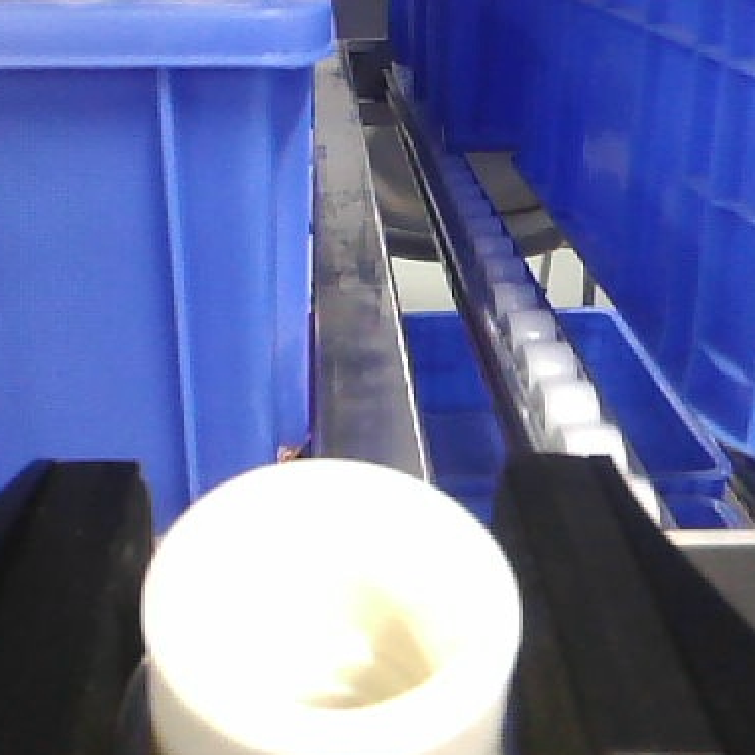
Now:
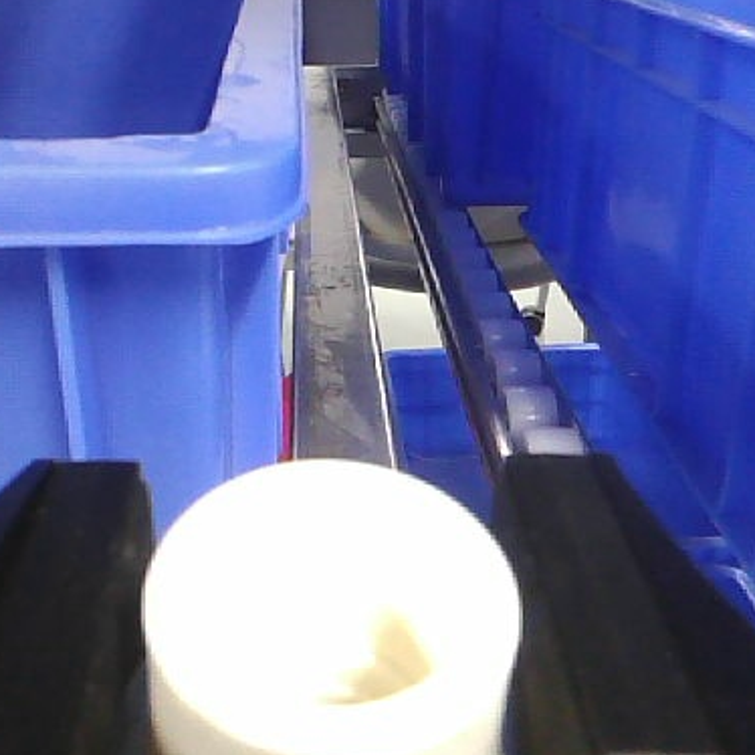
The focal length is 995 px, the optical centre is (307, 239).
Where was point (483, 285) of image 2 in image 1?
[477, 211]
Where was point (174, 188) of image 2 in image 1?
[245, 27]
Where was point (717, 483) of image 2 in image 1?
[660, 337]
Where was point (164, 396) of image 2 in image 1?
[231, 193]
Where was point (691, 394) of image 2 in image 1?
[643, 271]
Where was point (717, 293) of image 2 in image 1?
[661, 181]
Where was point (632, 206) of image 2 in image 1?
[601, 127]
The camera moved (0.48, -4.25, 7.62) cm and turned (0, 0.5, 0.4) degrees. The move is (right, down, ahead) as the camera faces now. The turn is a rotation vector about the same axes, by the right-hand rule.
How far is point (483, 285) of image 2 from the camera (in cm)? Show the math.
Same point in image 1: (477, 211)
Lens distortion: small
Without the rotation = (477, 211) rotated by (0, -0.5, -0.4) degrees = (468, 210)
Shift in y = 210 − 285 = -75 px
Pixels from centre = 210 − 239 = -29 px
Depth = (focal length × move down − pixels from centre × move ahead) ÷ shift = (995 × (-4.25) − (-29) × 7.62) ÷ (-75) = (-4228.75 − (-220.98)) ÷ (-75) = -4007.77 ÷ (-75) = 53.4 cm
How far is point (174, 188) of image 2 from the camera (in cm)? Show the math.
Same point in image 1: (245, 27)
Lens distortion: small
Without the rotation = (245, 27) rotated by (0, -0.5, -0.4) degrees = (235, 27)
Shift in y = 27 − 188 = -161 px
Pixels from centre = 27 − 239 = -212 px
Depth = (focal length × move down − pixels from centre × move ahead) ÷ shift = (995 × (-4.25) − (-212) × 7.62) ÷ (-161) = (-4228.75 − (-1615.44)) ÷ (-161) = -2613.31 ÷ (-161) = 16.2 cm
